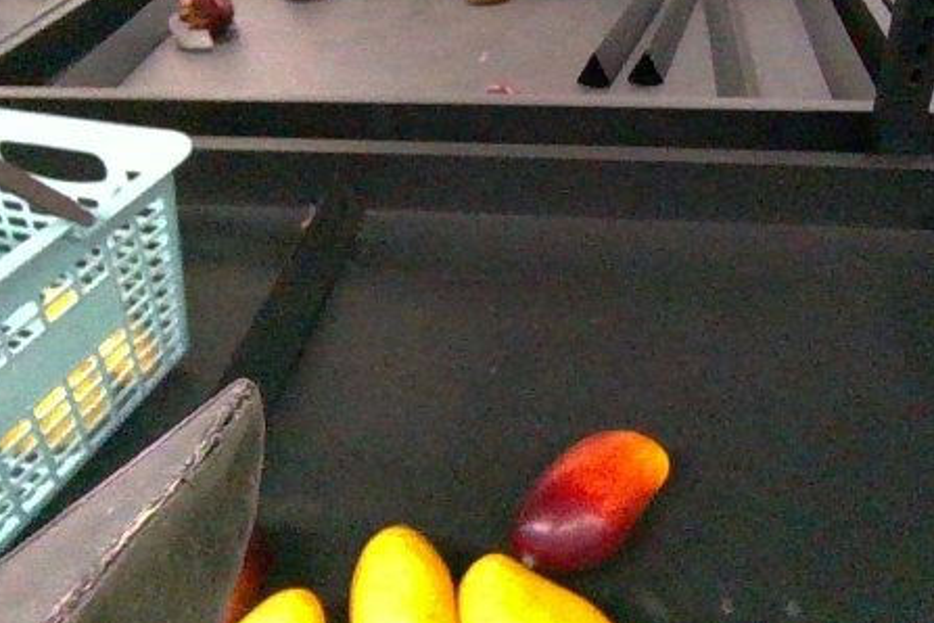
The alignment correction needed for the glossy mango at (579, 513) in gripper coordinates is 1.9 cm right and 33.9 cm down.
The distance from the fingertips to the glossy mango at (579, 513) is 44.0 cm.
